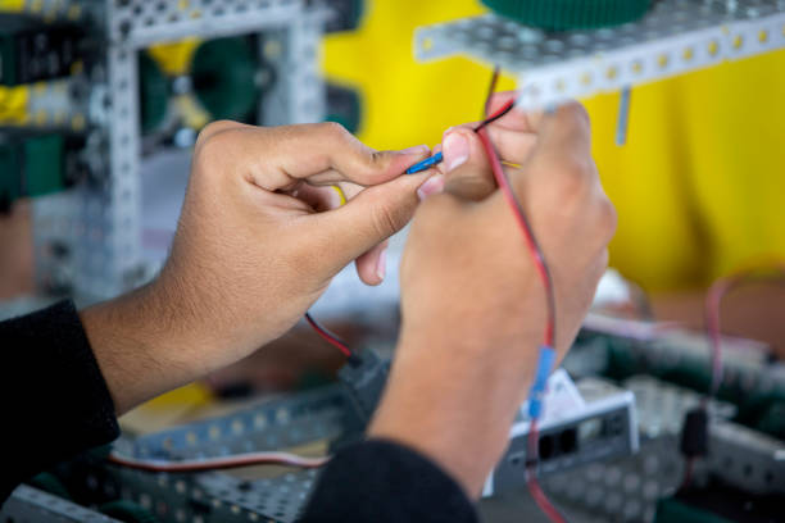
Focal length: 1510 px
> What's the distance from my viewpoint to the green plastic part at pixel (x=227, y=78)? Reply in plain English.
The camera is 1167 mm from the green plastic part at pixel (x=227, y=78).
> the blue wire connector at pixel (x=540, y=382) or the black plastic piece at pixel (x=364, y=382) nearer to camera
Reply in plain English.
The blue wire connector is nearer the lens.
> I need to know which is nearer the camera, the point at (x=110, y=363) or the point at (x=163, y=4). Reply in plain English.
The point at (x=110, y=363) is the nearer one.
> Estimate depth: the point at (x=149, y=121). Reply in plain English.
The point at (x=149, y=121) sits about 1115 mm away.
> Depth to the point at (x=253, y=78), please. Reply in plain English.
I'd say 1191 mm.
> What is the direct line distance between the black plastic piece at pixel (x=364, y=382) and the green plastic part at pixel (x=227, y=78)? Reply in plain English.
I'd say 438 mm.
